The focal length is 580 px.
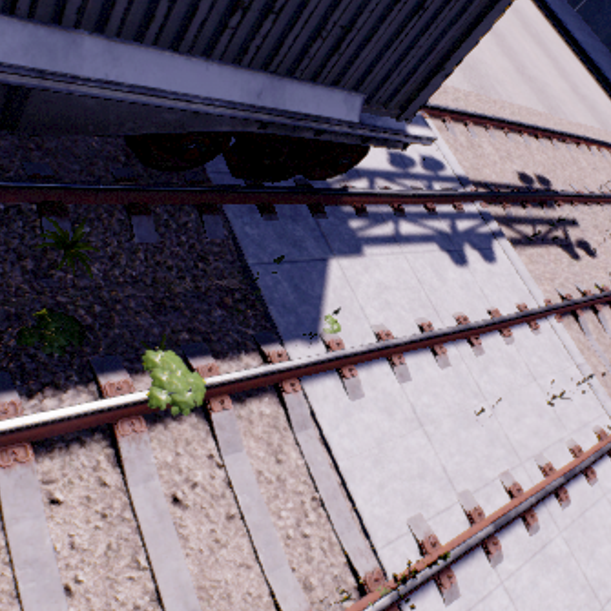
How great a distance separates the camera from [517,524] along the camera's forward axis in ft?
20.2

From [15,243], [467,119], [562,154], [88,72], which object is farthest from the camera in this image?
[562,154]

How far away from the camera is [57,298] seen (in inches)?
197

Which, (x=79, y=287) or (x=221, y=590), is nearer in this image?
(x=221, y=590)

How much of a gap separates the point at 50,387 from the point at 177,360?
906 mm

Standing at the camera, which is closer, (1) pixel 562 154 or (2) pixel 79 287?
(2) pixel 79 287

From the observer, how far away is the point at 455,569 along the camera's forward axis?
5.44 metres

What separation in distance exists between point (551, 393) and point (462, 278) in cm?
200

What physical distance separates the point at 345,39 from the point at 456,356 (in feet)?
13.0

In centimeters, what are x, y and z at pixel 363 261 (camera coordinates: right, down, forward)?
(75, -56, 719)

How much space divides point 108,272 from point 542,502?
526 centimetres

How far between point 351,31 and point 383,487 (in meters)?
4.15

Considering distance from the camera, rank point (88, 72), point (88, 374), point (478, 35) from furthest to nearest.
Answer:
point (478, 35), point (88, 374), point (88, 72)

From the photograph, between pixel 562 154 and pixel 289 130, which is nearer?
pixel 289 130

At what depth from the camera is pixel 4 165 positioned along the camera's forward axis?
208 inches

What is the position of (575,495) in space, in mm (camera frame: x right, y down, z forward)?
(3303, 2293, 6934)

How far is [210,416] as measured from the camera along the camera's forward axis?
195 inches

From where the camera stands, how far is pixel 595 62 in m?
22.2

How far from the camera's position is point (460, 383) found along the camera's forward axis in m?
6.91

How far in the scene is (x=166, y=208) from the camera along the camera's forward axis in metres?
5.99

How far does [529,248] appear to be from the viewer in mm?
10257

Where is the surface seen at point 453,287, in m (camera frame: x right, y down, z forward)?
(2.08, -0.27, 7.95)

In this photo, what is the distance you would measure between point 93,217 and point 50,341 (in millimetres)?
1450
